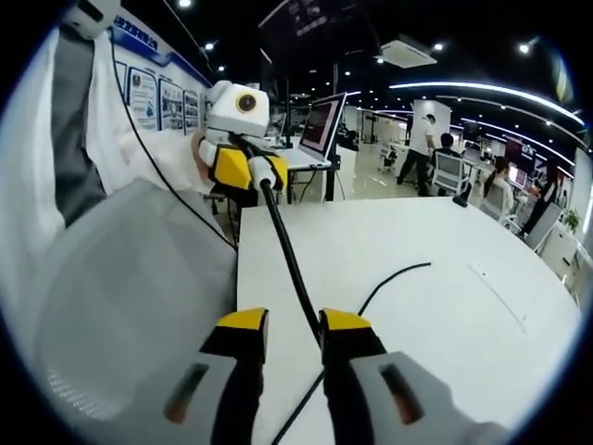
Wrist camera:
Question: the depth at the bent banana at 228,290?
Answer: Not visible.

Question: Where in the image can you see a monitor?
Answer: 320,126

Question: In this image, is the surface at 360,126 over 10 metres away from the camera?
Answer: No.

